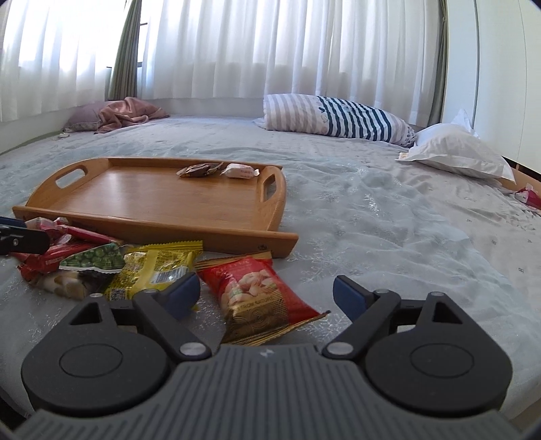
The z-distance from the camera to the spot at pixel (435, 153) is 0.768 metres.
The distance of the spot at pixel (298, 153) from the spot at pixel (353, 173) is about 0.222 metres.
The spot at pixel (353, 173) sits 0.504 metres from the camera.
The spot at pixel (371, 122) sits 1.277 metres from the camera.
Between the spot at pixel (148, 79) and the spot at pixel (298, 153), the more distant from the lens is the spot at pixel (148, 79).
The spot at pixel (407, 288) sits 0.193 metres from the camera.
